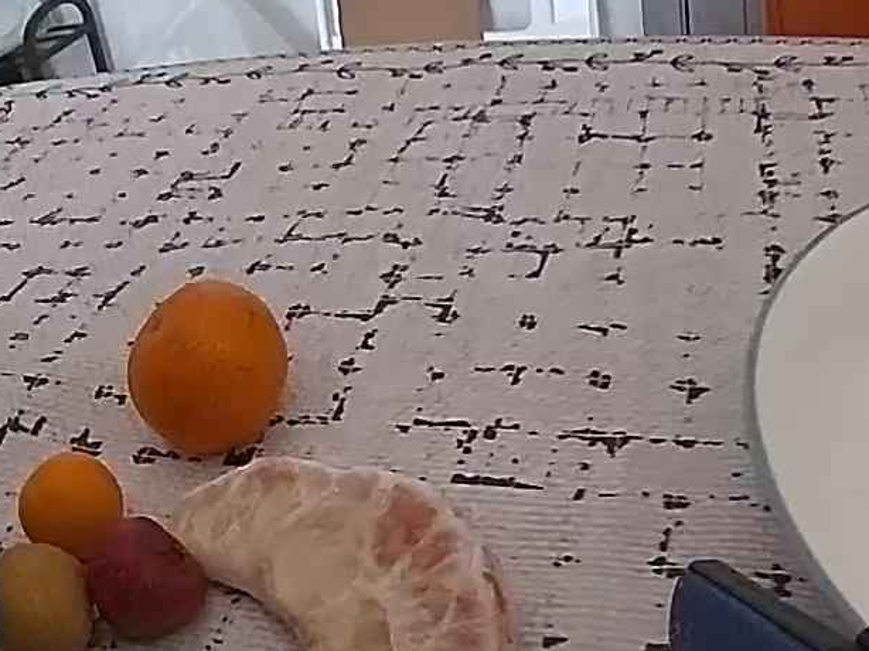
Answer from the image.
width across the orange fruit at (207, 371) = 41 mm
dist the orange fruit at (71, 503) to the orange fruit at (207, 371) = 45 mm
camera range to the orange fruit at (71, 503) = 228 mm
